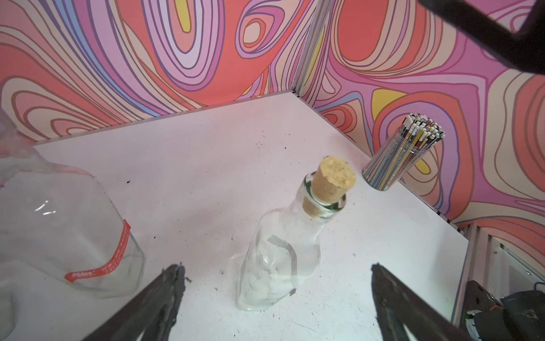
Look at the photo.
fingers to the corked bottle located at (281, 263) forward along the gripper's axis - 52 millimeters
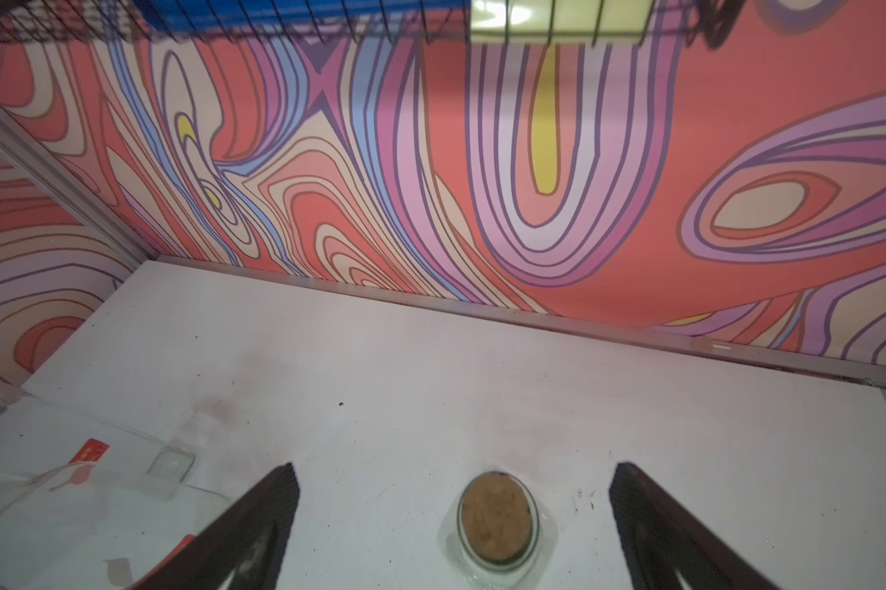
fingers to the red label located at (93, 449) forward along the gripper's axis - 148 millimeters
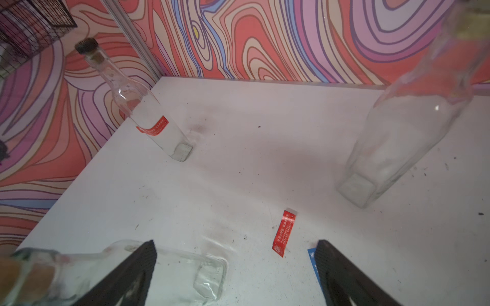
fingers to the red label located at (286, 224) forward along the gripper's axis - 156 millimeters
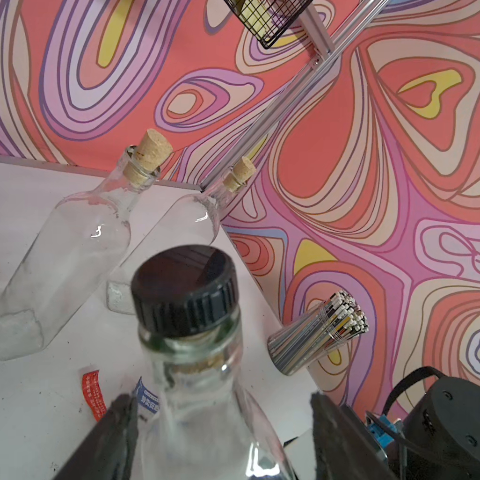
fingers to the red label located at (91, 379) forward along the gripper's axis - 197 millimeters
